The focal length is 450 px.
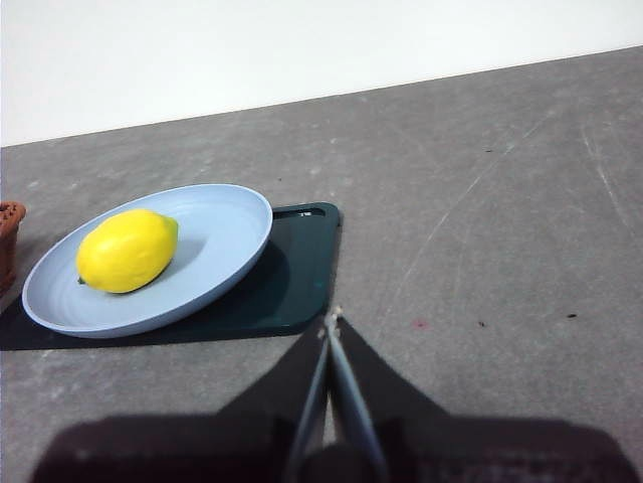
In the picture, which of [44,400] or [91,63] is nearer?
[44,400]

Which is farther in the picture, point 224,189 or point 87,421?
point 224,189

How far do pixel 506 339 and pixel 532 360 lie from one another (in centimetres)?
1.9

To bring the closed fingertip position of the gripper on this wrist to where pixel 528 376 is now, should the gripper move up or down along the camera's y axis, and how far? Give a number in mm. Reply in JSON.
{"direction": "down", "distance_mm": 44}

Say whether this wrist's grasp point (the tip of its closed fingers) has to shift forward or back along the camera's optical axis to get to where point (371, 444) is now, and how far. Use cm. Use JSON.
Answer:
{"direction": "back", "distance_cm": 4.7}

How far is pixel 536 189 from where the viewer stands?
15.67 inches

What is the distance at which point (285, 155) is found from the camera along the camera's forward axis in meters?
0.566

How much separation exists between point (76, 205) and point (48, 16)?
14.31 inches

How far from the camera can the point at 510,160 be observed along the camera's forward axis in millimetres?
451

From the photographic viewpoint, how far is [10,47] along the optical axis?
0.726 meters

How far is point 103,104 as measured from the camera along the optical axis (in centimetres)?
77.0

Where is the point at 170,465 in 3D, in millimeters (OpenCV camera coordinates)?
(-18, 26, 53)

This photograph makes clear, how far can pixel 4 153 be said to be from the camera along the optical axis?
783mm

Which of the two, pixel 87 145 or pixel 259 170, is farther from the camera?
pixel 87 145

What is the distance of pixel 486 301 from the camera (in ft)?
0.977

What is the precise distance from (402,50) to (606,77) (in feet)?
0.927

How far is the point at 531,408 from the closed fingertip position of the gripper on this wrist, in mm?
159

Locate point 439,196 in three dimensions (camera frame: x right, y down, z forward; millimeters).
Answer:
(102, -40, 419)

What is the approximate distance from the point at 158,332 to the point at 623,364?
28.8 cm

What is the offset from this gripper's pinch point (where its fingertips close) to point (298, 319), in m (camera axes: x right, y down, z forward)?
(-0.022, 0.024, 0.184)

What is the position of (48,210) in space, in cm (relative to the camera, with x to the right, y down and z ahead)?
(-33.6, -3.5, 54.5)

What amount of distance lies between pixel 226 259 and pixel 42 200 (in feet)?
1.156

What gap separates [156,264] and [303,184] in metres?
0.191

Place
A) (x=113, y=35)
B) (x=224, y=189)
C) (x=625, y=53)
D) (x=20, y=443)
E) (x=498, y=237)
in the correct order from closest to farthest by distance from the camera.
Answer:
(x=20, y=443) < (x=498, y=237) < (x=224, y=189) < (x=625, y=53) < (x=113, y=35)

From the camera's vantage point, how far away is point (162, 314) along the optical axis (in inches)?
11.60

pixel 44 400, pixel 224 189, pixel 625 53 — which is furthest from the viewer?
pixel 625 53

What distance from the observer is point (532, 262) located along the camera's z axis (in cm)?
32.2
